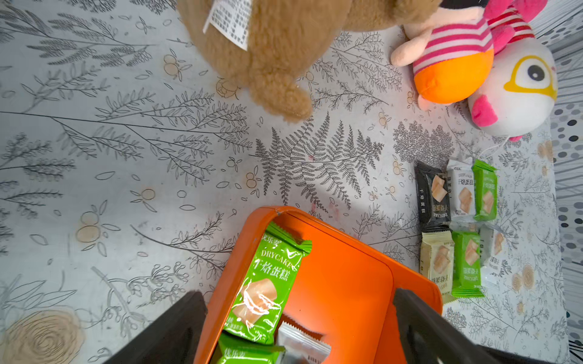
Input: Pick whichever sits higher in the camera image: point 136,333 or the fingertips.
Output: The fingertips
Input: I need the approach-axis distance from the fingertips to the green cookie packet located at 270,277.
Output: 5 centimeters
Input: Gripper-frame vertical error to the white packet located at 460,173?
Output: Down 3 centimeters
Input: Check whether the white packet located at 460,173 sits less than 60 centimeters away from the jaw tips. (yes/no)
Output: Yes
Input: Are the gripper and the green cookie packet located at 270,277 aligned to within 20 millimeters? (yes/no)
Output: No
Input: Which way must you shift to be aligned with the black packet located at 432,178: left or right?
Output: Right
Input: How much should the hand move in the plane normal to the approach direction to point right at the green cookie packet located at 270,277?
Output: Left 2 centimeters, down 4 centimeters
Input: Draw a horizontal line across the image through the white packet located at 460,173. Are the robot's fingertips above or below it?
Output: Below
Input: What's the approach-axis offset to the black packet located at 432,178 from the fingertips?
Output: 17 centimeters
